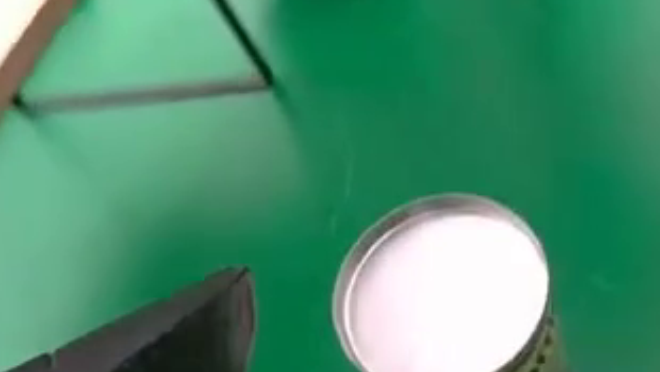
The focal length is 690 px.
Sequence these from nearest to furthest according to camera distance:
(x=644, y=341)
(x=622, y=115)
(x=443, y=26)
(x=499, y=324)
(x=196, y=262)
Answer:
1. (x=499, y=324)
2. (x=644, y=341)
3. (x=622, y=115)
4. (x=196, y=262)
5. (x=443, y=26)

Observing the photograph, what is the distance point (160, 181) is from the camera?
1.441ft

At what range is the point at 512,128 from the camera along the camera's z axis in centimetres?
36.1

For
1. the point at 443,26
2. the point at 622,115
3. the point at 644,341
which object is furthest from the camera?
the point at 443,26

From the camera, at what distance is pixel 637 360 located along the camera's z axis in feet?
0.858

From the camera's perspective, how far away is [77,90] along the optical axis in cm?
53.3

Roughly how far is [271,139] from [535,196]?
169mm

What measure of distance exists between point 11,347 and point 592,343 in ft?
1.001

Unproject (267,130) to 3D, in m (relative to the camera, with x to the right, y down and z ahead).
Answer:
(-0.036, -0.034, 0.432)

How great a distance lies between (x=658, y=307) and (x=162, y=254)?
26.2 cm

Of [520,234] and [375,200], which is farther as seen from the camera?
[375,200]

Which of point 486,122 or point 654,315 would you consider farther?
point 486,122

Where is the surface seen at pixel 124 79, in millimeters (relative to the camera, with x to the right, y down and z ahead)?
(-142, -76, 520)

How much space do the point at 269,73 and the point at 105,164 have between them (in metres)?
0.120

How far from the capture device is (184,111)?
474 mm

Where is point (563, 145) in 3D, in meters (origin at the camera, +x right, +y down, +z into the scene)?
(0.120, -0.021, 0.341)

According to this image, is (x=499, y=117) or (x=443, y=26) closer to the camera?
(x=499, y=117)

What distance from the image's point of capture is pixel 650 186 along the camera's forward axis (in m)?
0.307

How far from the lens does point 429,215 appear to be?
0.731 ft

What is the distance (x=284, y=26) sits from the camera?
489mm

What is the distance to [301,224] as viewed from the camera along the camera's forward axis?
376mm

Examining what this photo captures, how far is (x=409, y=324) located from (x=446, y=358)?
0.053 feet

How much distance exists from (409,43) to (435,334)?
271 millimetres
